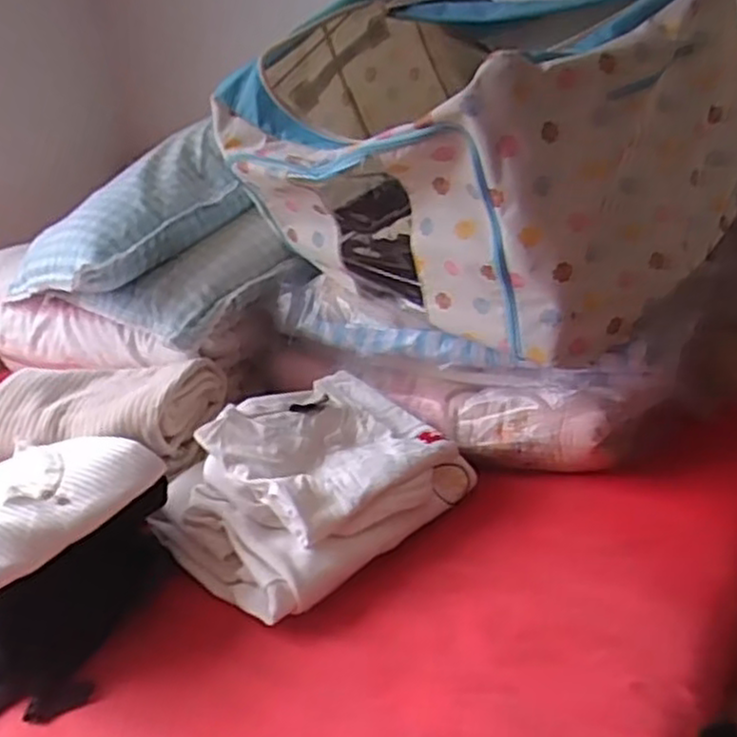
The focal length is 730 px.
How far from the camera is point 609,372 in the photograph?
0.865 meters

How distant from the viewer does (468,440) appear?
92.6 cm

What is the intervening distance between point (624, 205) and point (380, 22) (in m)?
0.466

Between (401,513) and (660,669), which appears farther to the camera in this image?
(401,513)

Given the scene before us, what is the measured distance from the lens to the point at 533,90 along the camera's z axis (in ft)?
2.313

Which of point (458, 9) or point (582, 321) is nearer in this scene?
point (582, 321)

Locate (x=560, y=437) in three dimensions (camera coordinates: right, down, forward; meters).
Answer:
(0.231, 0.083, 0.872)

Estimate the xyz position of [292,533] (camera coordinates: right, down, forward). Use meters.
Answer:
(-0.080, 0.174, 0.777)

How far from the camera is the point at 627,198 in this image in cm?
79.5

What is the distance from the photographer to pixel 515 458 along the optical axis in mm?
925

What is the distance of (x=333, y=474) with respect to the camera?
82.8 cm

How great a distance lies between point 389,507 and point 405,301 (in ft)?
0.928

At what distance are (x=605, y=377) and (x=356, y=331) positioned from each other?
0.334m

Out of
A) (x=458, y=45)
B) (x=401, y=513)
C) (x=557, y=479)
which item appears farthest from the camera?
(x=458, y=45)

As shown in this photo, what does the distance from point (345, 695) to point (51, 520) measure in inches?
12.33

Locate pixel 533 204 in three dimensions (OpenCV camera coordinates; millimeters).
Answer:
(168, -166, 735)

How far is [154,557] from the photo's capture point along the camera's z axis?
83.4cm

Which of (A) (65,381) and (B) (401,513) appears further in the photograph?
(A) (65,381)

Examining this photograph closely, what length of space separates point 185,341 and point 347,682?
49.3cm

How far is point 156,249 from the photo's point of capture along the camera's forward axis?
1034 mm

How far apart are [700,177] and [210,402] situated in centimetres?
69.5

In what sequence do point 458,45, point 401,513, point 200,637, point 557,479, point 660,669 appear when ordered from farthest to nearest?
point 458,45 > point 557,479 > point 401,513 > point 200,637 > point 660,669

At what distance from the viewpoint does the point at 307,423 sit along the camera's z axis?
88.1 centimetres
